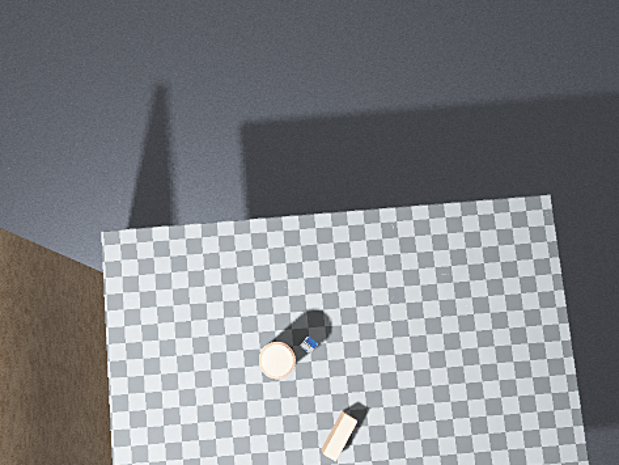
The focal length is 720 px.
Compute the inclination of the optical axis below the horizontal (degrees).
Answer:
81°.
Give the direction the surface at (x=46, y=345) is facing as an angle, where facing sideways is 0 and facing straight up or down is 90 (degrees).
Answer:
0°.
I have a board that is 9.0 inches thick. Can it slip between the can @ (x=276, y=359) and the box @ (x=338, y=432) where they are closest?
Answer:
No.
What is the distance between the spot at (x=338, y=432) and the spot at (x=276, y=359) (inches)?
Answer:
6.7 inches.
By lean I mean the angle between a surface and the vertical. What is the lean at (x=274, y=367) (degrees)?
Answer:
89°.
